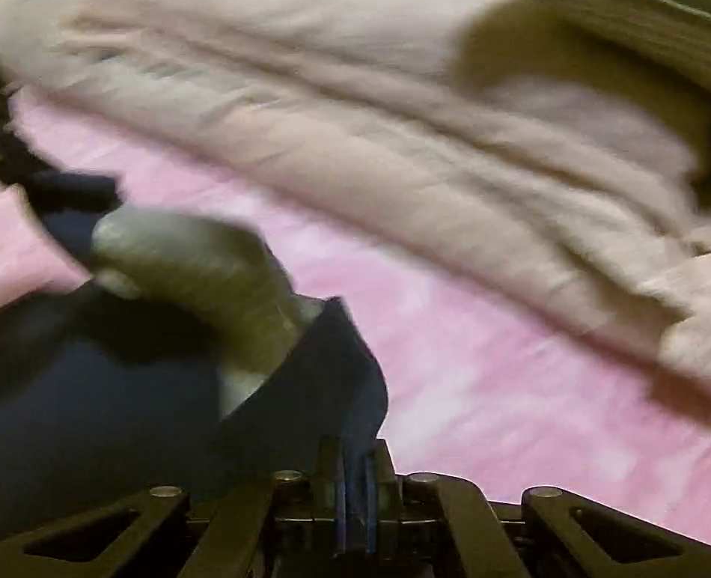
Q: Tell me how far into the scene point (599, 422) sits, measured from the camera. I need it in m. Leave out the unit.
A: 0.285
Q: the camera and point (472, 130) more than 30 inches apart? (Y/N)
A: N
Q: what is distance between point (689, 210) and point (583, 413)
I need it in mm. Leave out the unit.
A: 130
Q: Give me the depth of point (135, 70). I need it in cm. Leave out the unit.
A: 51.7
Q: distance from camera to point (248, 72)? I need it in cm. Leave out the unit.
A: 45.2
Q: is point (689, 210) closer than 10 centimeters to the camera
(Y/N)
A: N
